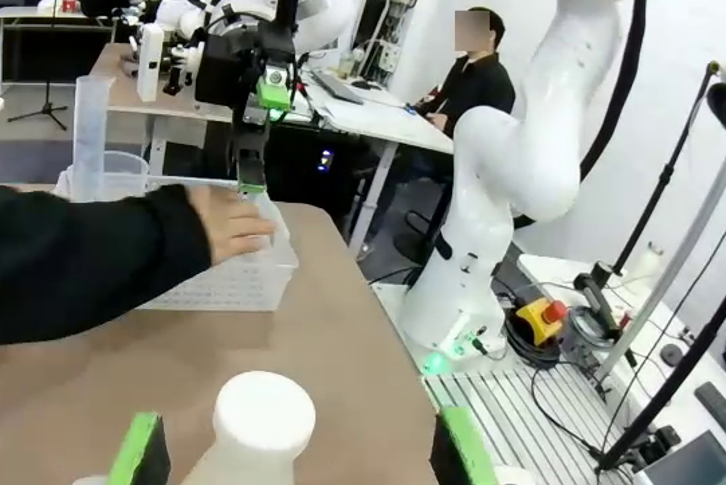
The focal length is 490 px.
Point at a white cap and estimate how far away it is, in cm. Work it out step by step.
Location: (265, 411)
Edge pixels: (216, 401), (314, 423)
Size in the image = √((314 − 216)² + (423 − 401)²) = 100 px
Actual size ≈ 5.1 cm
Depth = focal length × actual size / size in the image = 490 × 5.1 / 100 = 25.0 cm
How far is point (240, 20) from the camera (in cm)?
45.1
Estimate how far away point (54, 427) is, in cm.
37.3
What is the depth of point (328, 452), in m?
0.432
